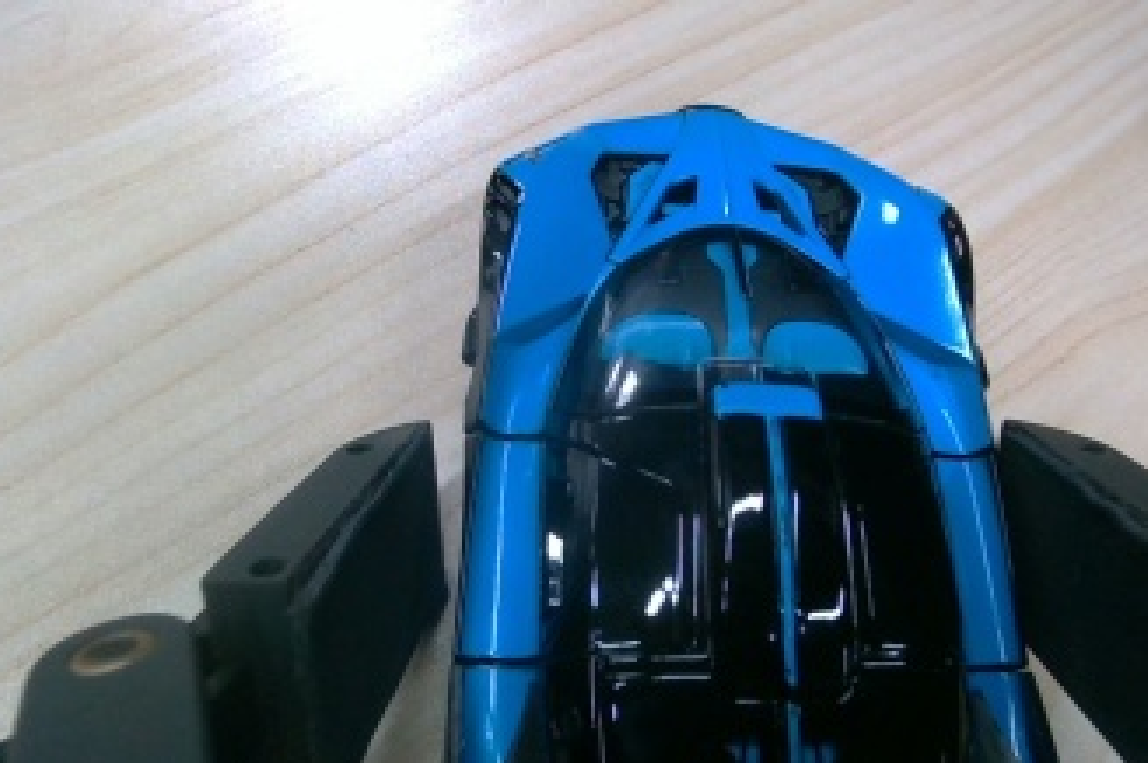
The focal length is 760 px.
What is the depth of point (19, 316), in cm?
11.4
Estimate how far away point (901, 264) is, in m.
0.09
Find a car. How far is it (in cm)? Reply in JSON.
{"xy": [743, 673], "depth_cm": 6.2}
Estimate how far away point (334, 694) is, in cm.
6.6
